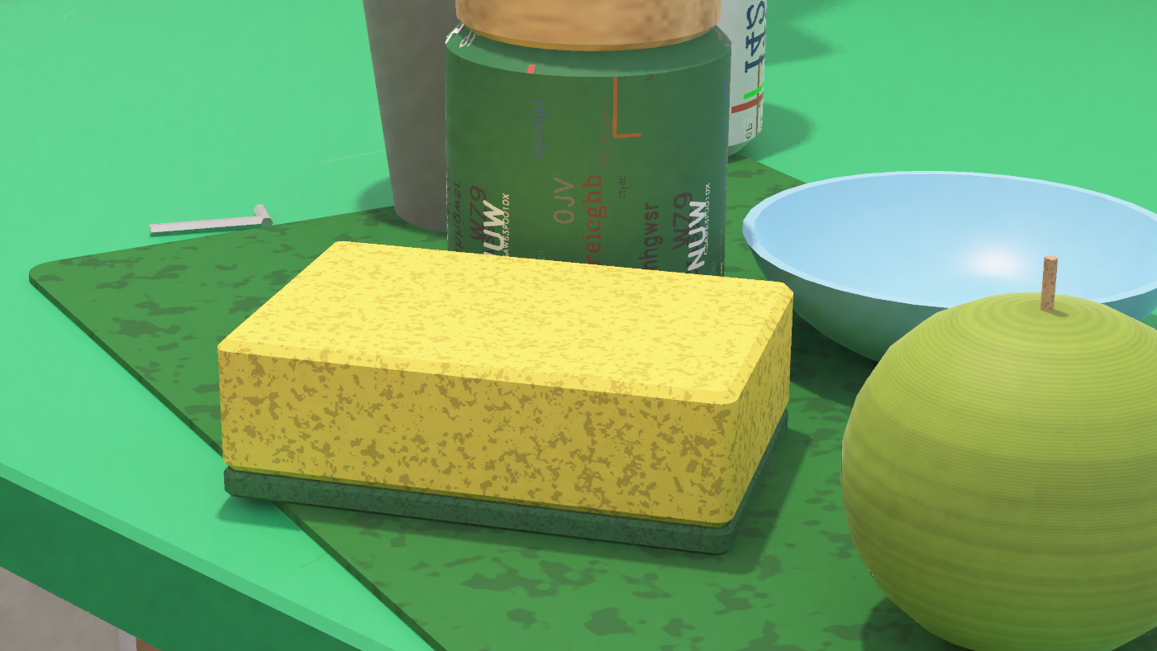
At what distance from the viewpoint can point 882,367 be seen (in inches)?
17.45

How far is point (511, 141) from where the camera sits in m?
0.559

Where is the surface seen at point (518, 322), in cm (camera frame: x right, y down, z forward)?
(-1.3, -0.1, 51.6)

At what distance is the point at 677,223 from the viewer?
569 millimetres

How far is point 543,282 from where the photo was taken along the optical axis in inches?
21.30

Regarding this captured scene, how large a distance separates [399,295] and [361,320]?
0.72 inches

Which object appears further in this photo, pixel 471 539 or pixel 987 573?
pixel 471 539

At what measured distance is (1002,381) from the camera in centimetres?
42.0

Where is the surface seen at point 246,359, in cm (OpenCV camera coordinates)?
(-7.1, 0.7, 50.2)

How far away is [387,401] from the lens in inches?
19.57

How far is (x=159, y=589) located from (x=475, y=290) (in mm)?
98

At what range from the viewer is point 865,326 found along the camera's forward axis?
56.4 centimetres

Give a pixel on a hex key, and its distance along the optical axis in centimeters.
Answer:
[213,224], 69.7 centimeters

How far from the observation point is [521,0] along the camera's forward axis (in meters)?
0.549

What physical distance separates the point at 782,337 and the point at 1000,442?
12.1 cm

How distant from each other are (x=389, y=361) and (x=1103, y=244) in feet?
0.737

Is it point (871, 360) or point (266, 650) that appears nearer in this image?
point (266, 650)

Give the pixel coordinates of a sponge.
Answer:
(511, 395)
